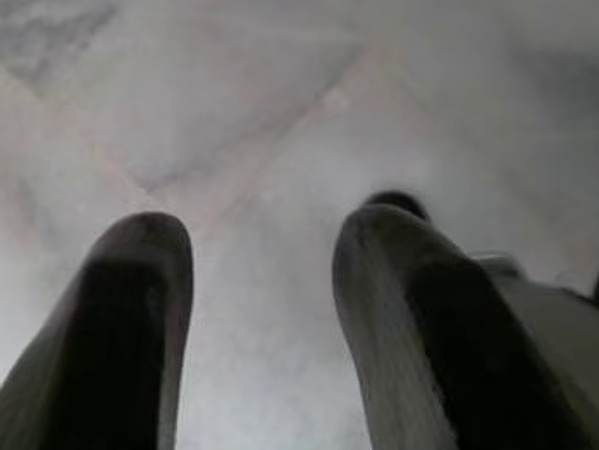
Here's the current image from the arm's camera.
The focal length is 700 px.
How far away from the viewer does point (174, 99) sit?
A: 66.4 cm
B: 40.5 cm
A
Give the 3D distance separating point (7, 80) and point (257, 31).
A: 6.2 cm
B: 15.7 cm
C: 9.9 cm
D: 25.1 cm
D
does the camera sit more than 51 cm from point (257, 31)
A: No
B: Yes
B
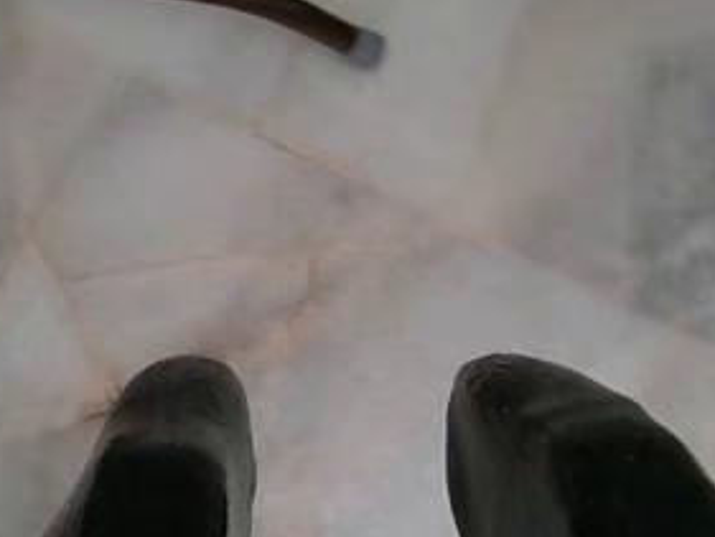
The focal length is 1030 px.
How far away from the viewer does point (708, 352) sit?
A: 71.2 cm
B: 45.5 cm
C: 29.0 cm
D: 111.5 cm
A
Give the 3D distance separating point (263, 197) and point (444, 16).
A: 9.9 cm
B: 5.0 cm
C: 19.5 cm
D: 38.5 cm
C
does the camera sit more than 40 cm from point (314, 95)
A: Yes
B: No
A
